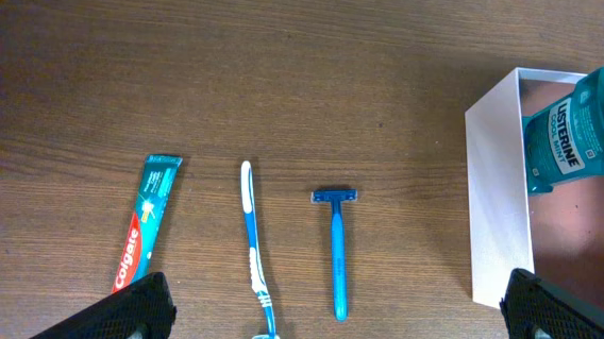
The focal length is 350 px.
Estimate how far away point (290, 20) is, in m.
0.375
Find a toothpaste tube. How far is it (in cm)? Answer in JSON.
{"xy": [162, 165], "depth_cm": 31.3}
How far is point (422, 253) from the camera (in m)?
0.324
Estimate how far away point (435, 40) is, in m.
0.386
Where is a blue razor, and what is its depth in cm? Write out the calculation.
Position in the image: (322, 197)
Edge pixels: (333, 190), (333, 307)
Span in pixels = 307 - 190 = 117 px
True span ≈ 10.3 cm
Depth = focal length · true span / span in pixels = 350 · 10.3 / 117 = 30.8 cm
